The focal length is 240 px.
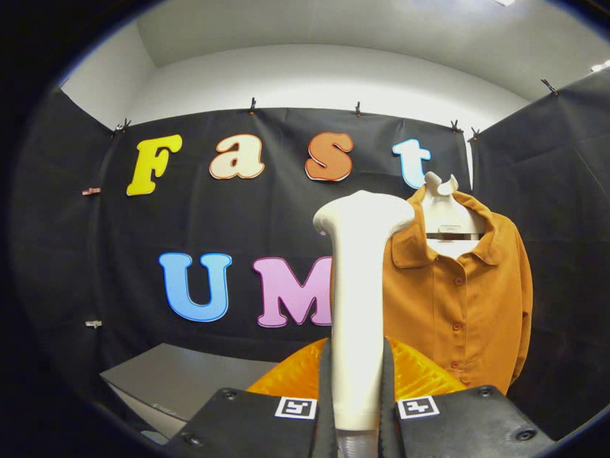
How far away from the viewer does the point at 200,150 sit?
94.6cm

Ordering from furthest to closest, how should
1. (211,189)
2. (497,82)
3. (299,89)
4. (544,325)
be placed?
(497,82)
(299,89)
(211,189)
(544,325)

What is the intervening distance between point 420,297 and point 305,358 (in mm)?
303

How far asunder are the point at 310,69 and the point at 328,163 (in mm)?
801

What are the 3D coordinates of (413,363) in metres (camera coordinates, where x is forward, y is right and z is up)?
(0.088, 0.048, -0.074)

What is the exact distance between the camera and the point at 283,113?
0.989 m

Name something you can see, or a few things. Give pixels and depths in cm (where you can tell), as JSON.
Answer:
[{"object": "white garment steamer", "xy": [358, 284], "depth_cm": 12.4}, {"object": "grey tabletop", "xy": [178, 379]}, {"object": "white hanger form", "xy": [445, 212]}, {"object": "orange-brown button-up shirt", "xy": [464, 298], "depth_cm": 32.5}]

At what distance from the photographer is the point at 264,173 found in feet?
3.109

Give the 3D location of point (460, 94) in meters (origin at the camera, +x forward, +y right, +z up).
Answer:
(1.162, 1.015, 1.132)

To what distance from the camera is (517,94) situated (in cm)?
126.4

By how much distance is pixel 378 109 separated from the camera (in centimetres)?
106.5

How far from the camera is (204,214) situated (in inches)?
35.59

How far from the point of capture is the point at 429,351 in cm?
31.0

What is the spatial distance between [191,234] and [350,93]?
43.56 inches

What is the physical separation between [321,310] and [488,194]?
100.5 centimetres

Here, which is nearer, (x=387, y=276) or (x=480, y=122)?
(x=387, y=276)

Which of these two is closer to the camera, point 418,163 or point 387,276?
point 387,276

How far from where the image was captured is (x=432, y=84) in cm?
116.0
